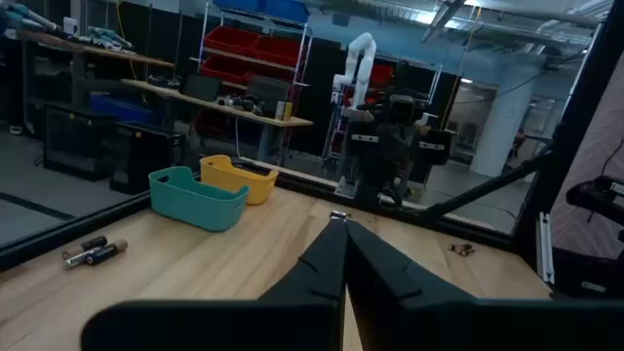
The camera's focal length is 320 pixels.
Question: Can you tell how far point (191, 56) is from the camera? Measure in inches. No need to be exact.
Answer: 135

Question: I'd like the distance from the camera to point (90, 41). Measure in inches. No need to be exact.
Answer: 121

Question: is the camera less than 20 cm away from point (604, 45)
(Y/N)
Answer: N.

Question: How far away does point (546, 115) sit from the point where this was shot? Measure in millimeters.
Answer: 3614

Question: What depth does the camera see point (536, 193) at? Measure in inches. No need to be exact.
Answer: 27

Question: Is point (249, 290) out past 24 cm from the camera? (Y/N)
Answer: Y.

